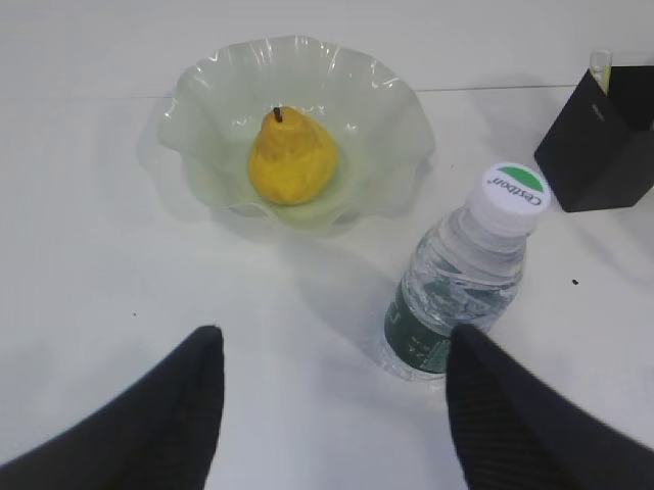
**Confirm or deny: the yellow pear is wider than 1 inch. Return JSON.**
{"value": true}

